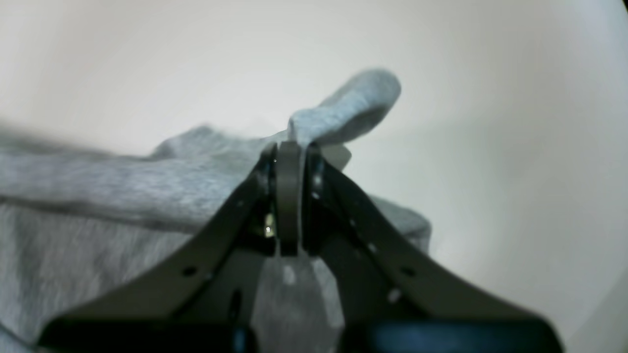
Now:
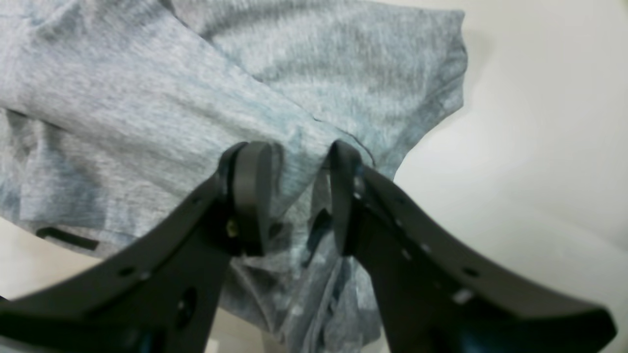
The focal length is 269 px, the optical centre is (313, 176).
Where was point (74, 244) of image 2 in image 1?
out of view
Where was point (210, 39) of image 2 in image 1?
out of view
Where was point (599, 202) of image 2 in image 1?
out of view
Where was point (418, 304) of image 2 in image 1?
on the gripper
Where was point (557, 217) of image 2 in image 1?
out of view
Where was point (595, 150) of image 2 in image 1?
out of view
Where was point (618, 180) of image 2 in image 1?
out of view
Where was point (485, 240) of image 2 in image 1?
out of view
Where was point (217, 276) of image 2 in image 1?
on the gripper
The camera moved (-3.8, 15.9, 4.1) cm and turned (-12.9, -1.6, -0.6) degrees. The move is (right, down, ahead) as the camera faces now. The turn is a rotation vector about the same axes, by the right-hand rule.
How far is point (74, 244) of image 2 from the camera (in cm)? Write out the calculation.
Same point in image 1: out of view, so can't triangulate
Depth ≈ 14.2 cm
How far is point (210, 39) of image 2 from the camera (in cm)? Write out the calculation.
Same point in image 1: out of view, so can't triangulate
Depth ≈ 14.7 cm
